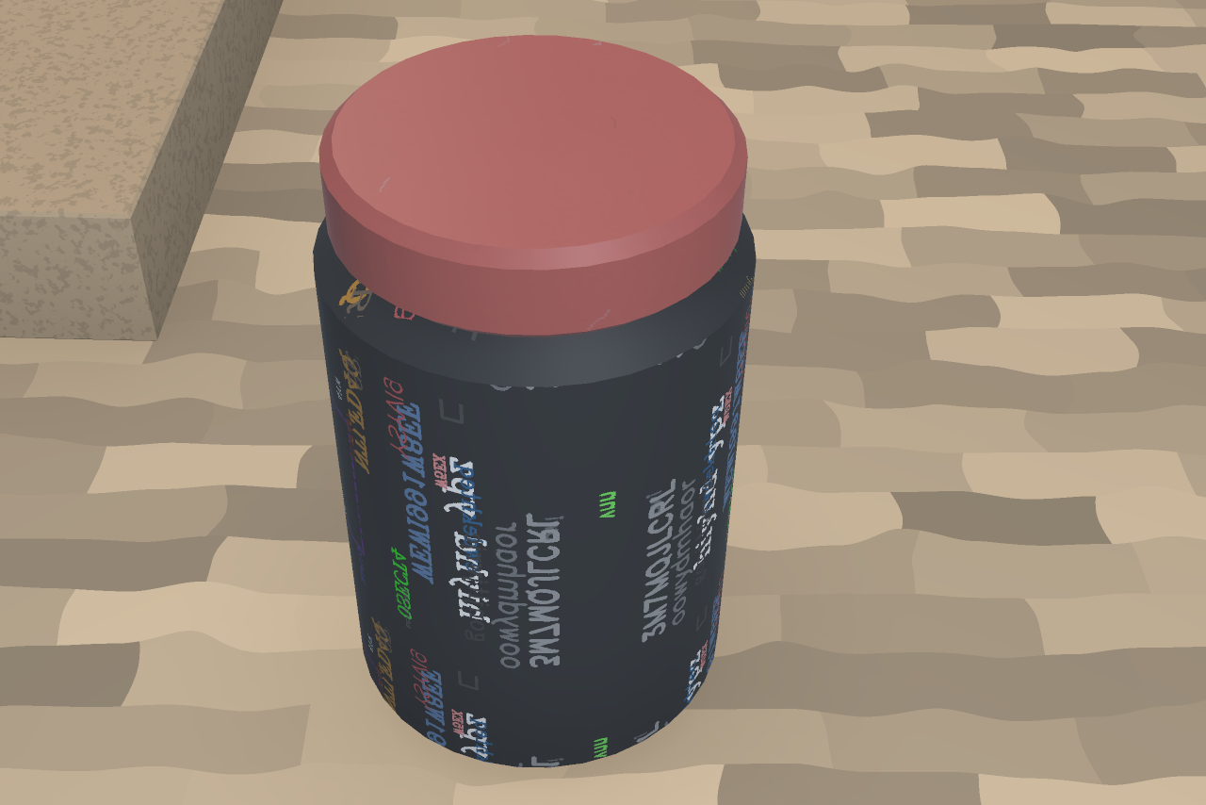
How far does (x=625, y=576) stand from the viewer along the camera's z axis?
0.243m

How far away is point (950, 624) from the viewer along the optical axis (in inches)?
12.03

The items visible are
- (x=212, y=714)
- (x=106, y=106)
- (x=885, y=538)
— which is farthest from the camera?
(x=106, y=106)

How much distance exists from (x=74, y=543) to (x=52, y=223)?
0.075 m

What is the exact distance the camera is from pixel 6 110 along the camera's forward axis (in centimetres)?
37.5

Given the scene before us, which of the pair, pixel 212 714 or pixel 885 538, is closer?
pixel 212 714

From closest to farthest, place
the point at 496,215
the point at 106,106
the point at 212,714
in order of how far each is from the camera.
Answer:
1. the point at 496,215
2. the point at 212,714
3. the point at 106,106

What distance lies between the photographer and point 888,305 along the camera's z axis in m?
0.383

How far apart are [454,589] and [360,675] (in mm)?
59

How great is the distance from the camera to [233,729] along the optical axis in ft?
0.930

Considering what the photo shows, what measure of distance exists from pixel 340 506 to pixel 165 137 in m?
0.107

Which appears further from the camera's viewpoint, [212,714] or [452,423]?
[212,714]

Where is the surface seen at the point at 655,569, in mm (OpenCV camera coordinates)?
(8, 27, 246)

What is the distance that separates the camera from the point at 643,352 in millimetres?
217

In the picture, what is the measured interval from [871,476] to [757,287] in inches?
2.79

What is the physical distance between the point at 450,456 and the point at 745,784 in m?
0.093

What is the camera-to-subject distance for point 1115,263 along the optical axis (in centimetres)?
39.8

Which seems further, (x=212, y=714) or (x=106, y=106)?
(x=106, y=106)

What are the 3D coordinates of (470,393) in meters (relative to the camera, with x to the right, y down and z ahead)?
(-0.018, -0.001, 0.215)

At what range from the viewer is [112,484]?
33.1cm

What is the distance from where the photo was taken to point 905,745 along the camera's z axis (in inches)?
11.16

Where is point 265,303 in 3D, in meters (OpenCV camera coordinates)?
(-0.083, -0.024, 0.379)

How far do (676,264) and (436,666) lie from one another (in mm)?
88
